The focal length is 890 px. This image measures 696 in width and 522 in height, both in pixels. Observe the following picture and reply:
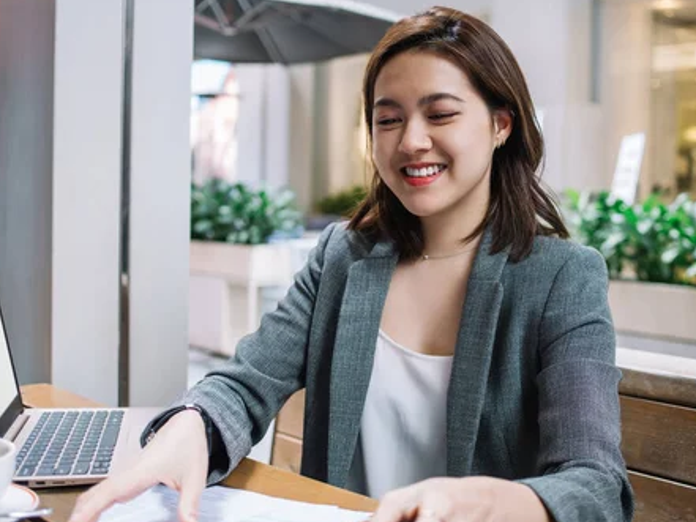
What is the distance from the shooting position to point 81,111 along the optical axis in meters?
1.94

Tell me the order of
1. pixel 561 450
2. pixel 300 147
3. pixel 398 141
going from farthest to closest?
pixel 300 147 → pixel 398 141 → pixel 561 450

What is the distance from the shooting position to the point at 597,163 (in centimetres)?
800

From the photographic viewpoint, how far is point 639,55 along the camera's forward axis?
8158 millimetres

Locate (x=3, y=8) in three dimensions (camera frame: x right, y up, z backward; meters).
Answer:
(-0.77, 0.57, -2.05)

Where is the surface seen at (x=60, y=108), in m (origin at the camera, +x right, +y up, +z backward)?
(-0.60, 0.32, -1.92)

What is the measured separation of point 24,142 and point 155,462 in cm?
121

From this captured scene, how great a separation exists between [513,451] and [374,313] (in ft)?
0.98

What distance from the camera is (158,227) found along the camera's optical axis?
205 centimetres

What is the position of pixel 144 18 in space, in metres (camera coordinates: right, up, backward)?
(-0.45, 0.54, -2.00)

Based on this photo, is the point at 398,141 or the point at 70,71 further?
the point at 70,71

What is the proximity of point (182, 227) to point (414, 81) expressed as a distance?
37.6 inches

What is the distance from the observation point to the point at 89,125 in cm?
195

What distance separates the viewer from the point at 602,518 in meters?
0.95

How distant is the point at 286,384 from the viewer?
1.41m

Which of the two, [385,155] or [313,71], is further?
[313,71]

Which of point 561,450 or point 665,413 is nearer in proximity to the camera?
point 561,450

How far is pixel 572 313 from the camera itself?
120 cm

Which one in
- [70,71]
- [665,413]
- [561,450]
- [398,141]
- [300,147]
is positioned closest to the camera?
[561,450]

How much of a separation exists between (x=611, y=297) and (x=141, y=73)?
10.3 feet

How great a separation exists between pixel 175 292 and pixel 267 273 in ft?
12.1

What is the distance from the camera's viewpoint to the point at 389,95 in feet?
4.29

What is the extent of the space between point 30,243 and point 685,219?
10.9 feet
